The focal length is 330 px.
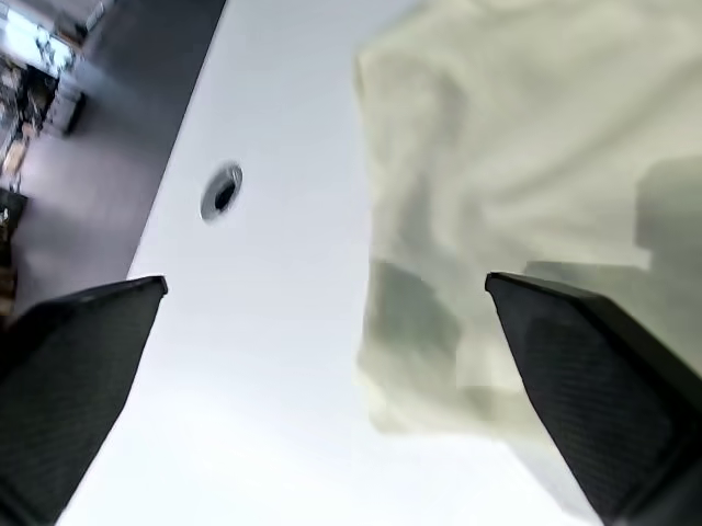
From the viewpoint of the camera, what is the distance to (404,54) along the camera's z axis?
22.1cm

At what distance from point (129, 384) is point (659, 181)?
174mm

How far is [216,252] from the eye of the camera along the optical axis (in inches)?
12.22

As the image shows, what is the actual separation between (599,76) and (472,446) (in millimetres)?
158

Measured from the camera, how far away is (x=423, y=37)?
21.4cm

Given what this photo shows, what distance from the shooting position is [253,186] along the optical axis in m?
0.303

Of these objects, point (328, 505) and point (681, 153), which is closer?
point (681, 153)

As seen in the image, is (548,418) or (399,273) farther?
(399,273)

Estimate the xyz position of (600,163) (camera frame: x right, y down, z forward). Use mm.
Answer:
(94, -43, 126)

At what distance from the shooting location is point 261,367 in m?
0.221

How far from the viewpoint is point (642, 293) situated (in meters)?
0.106

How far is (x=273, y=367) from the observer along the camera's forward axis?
21.4cm

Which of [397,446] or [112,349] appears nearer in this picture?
[112,349]

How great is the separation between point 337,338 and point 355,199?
0.286 feet

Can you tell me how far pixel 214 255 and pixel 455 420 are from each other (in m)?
0.258

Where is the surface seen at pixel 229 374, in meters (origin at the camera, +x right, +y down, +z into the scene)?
(-0.088, 0.070, 0.242)

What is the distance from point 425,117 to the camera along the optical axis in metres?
0.190
